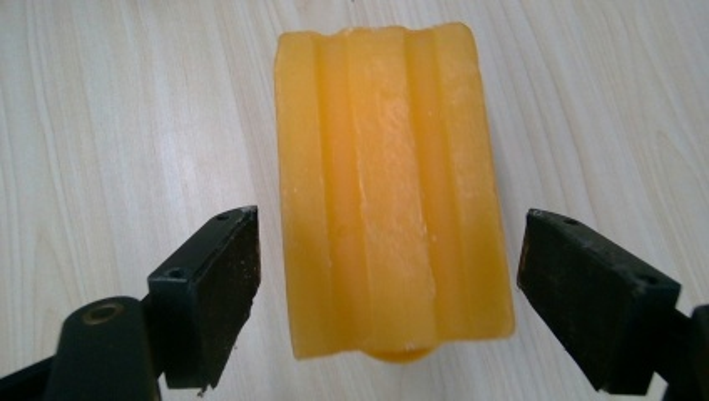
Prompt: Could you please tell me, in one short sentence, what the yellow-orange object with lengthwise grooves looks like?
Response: It looks like a ribbed, slightly translucent block.

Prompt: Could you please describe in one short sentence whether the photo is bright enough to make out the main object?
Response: Yes, the photo is bright enough to see the main object clearly.

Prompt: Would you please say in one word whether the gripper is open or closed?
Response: Open

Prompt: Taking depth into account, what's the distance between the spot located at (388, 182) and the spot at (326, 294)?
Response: Roughly 1.6 in

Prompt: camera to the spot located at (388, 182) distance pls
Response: Roughly 4.6 in

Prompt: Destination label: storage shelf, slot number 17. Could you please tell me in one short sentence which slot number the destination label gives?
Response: The label gives slot number 17.

